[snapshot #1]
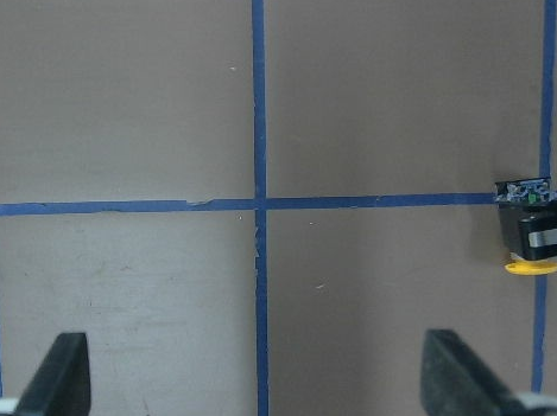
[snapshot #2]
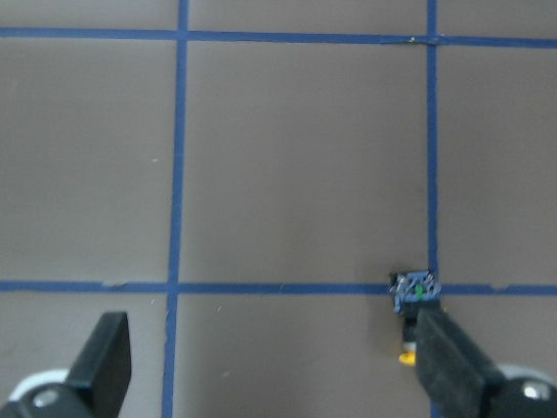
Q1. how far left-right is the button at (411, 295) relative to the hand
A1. right by 13.7 centimeters

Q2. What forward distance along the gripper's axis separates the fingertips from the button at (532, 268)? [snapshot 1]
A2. ~29.1 centimeters

